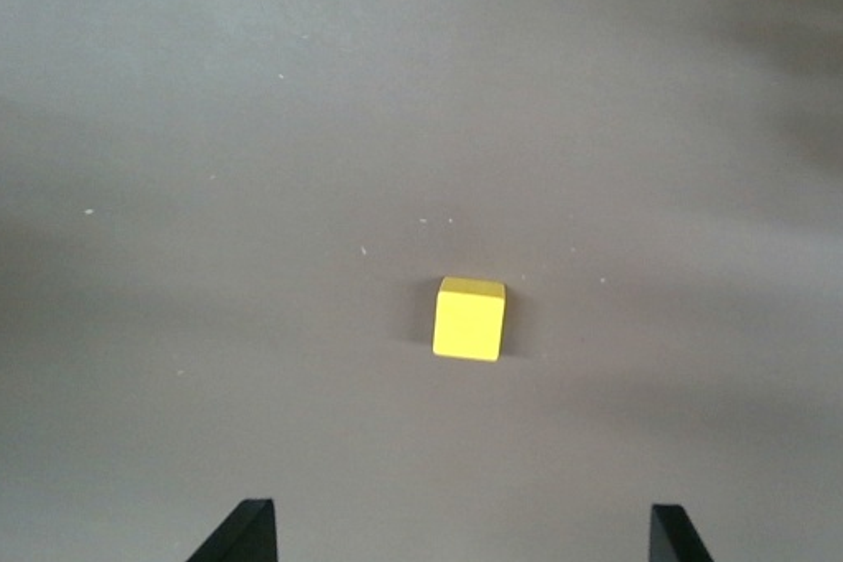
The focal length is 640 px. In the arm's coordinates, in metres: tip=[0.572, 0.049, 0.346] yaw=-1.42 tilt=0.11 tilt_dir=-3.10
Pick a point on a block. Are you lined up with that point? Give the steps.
Block: pixel (470, 318)
Going straight down, the gripper lands at: (498, 262)
Error right in the picture ≈ -0.020 m
Error up in the picture ≈ -0.034 m
Picture right, in the arm's axes = (cos(yaw), sin(yaw)) = (cos(-1.42), sin(-1.42)) = (0.150, -0.989)
Picture up, in the arm's axes = (-sin(yaw), cos(yaw)) = (0.989, 0.150)
Move = error right × picture right + error up × picture up = -0.020 × (0.150, -0.989) + (-0.034) × (0.989, 0.150) = (-0.037, 0.015) m
Target = tip + move = (0.572, 0.049) + (-0.037, 0.015) = (0.535, 0.064) m
Length of the move = √((-0.037)² + 0.015²) = 0.040 m
Lined up (within 0.02 m)? 0.040 ≥ 0.02, so no
